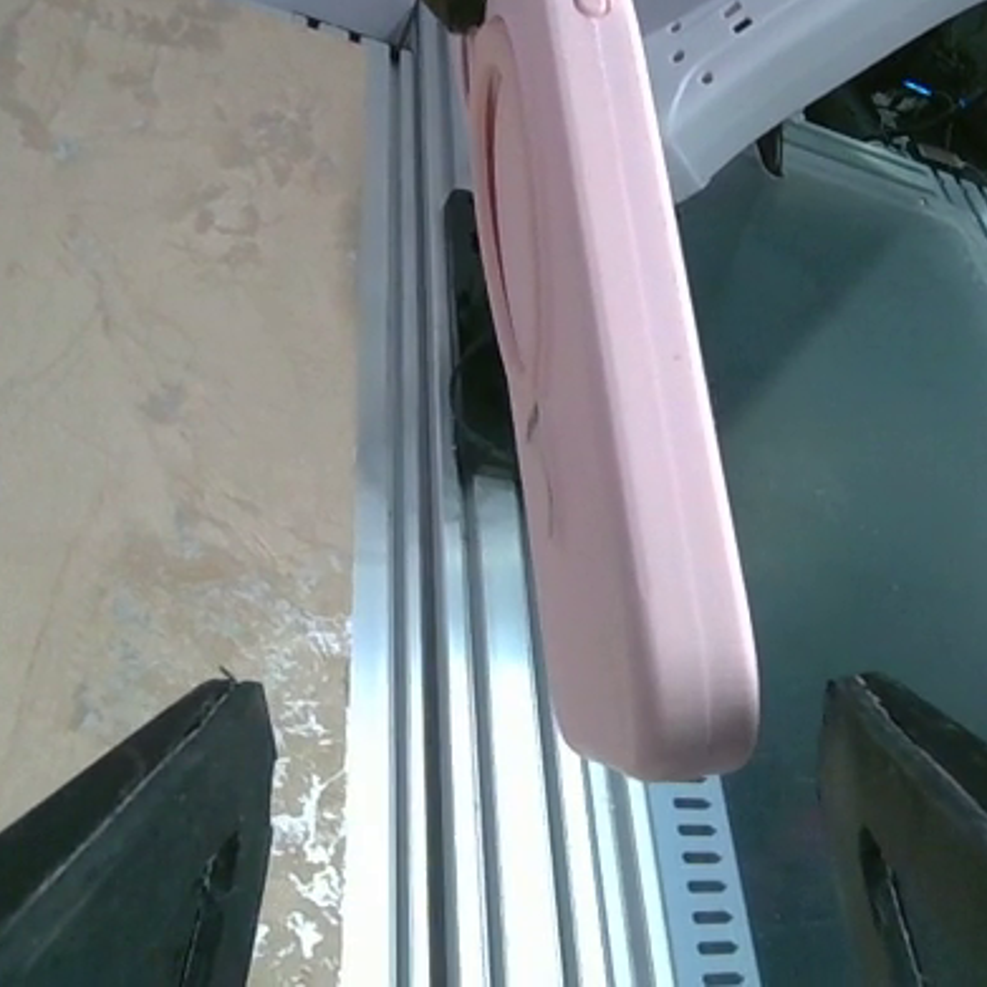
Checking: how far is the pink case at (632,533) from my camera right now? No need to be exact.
94 mm
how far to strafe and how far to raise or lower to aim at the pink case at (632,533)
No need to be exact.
right by 8 mm, up by 18 mm
